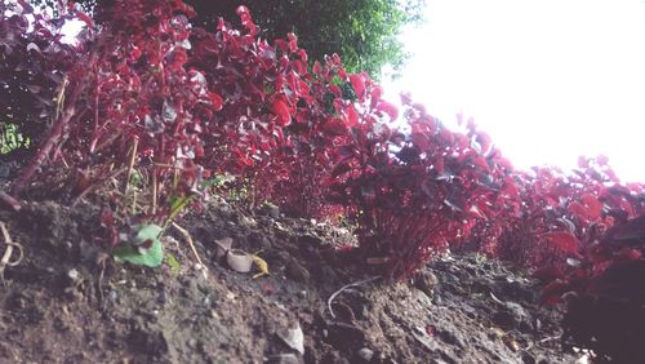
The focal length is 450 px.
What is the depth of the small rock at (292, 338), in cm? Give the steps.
Edges: (286, 328), (303, 354)
Real size ≈ 3.1 cm
Apparent size = √((303 − 286)² + (354 − 328)²) = 31 px
Distance = focal length × real size ÷ apparent size = 450 × 3.1 ÷ 31 = 45.0 cm
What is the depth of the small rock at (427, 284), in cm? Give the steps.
Edges: (414, 275), (435, 289)
Real size ≈ 3.8 cm
Apparent size = √((435 − 414)² + (289 − 275)²) = 25 px
Distance = focal length × real size ÷ apparent size = 450 × 3.8 ÷ 25 = 68.4 cm
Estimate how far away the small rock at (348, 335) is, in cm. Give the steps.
Edges: (326, 336), (365, 336)
Real size ≈ 4.0 cm
Apparent size = 365 − 326 = 39 px
Distance = focal length × real size ÷ apparent size = 450 × 4.0 ÷ 39 = 46.2 cm
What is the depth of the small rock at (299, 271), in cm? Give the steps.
Edges: (287, 262), (308, 281)
Real size ≈ 3.5 cm
Apparent size = √((308 − 287)² + (281 − 262)²) = 28 px
Distance = focal length × real size ÷ apparent size = 450 × 3.5 ÷ 28 = 56.2 cm
